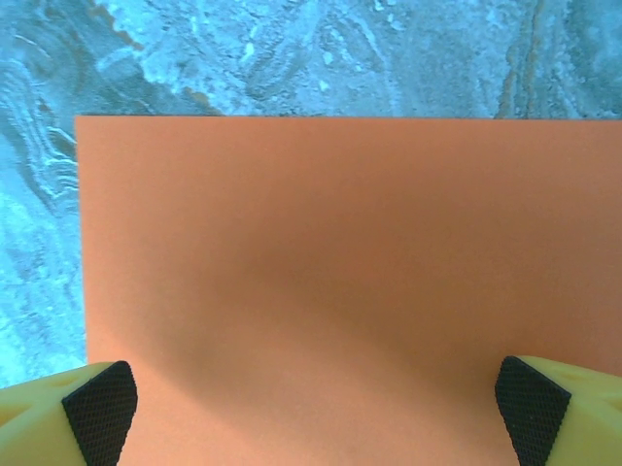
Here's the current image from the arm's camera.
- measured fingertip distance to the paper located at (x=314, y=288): 22 mm
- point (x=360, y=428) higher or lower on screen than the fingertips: lower
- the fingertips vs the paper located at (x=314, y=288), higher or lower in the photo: lower
